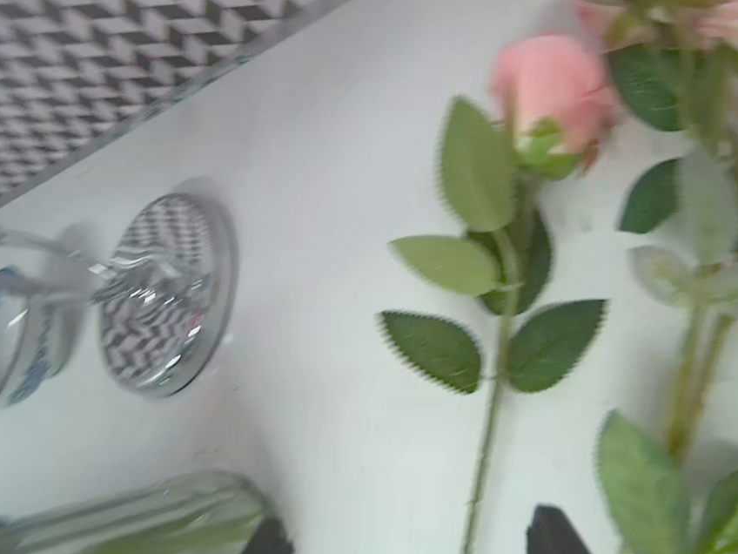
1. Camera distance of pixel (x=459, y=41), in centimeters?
33.5 cm
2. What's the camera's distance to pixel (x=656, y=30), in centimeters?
24.5 cm
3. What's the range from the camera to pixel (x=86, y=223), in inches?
20.8 in
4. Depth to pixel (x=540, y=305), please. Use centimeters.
27.8 cm
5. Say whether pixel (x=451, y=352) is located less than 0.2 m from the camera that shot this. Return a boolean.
false
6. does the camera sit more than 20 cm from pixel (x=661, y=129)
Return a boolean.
true
